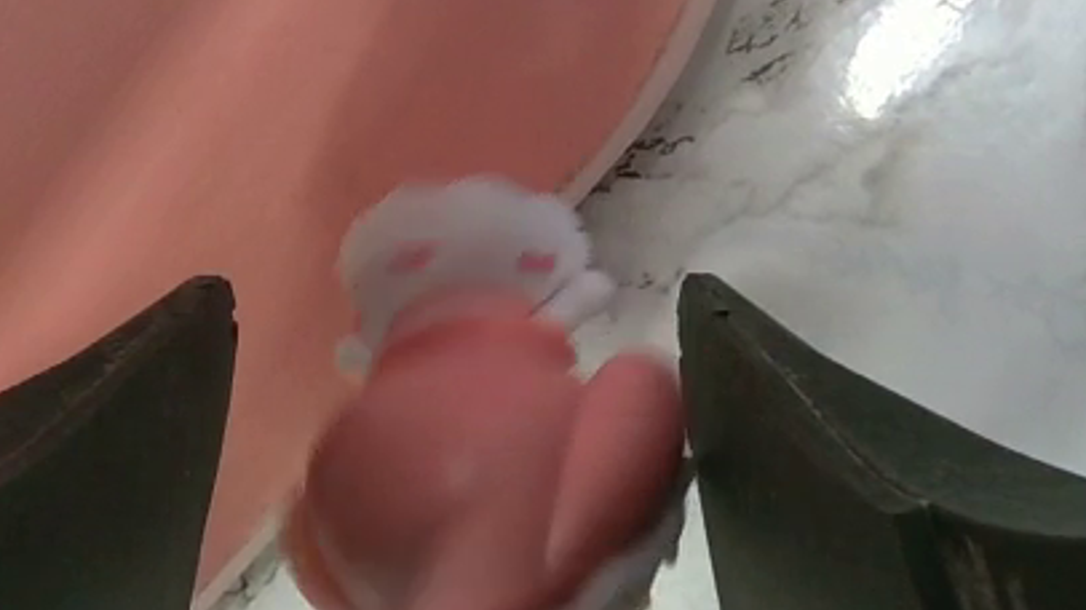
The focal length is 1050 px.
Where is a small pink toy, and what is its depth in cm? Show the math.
Position in the image: (485, 520)
Endpoints: (342, 412), (689, 481)
Span in the image = √((689 - 342)² + (481 - 412)²) = 354 px
Physical span ≈ 4.5 cm
Depth = focal length × physical span / span in the image = 1050 × 4.5 / 354 = 13.3 cm
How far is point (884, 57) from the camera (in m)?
0.17
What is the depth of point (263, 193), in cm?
18.2
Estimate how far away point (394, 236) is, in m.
0.15
